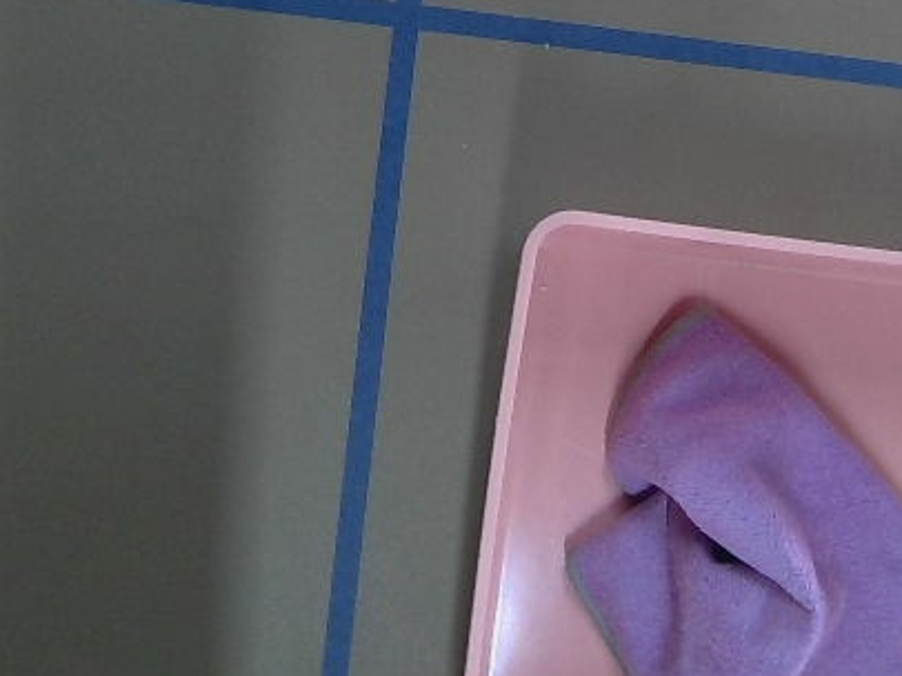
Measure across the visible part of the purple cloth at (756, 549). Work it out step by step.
Real size ≈ 12.4 cm
Edge pixels: (624, 671), (860, 454)
Size in pixels = sqrt((860 - 624)^2 + (671 - 454)^2) = 321 px
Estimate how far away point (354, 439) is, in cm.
40.3
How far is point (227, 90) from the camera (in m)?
0.40
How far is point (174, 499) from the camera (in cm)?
39.5
